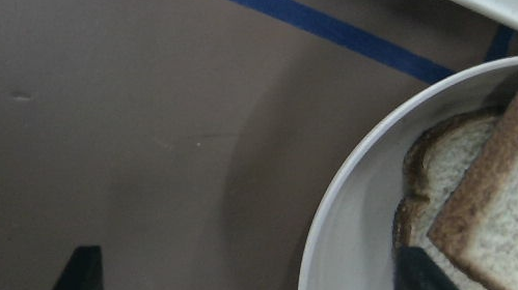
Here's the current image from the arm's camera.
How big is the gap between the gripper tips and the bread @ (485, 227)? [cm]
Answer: 9.3
